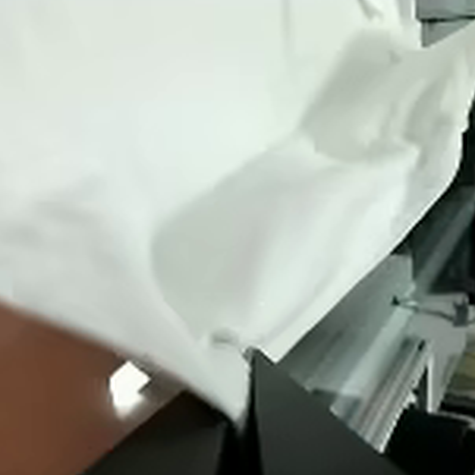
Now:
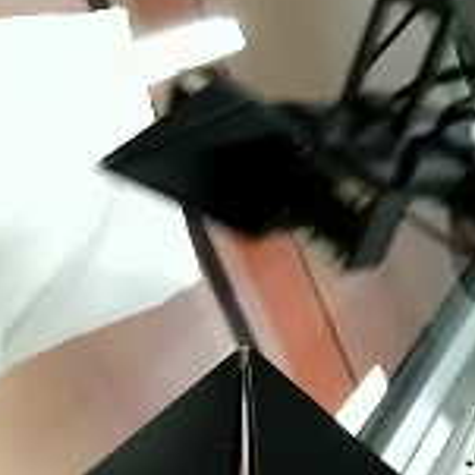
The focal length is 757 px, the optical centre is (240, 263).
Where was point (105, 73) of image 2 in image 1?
out of view
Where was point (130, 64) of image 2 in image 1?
out of view
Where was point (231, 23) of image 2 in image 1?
out of view
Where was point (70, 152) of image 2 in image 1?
out of view
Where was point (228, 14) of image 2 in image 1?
out of view
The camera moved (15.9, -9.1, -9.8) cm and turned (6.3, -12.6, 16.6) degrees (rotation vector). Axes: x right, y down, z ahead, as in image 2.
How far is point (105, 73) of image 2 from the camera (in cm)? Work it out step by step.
In image 1: out of view, so can't triangulate
Depth by eye ≈ 56.2 cm
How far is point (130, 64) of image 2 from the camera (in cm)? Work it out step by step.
In image 1: out of view, so can't triangulate
Depth by eye ≈ 58.5 cm
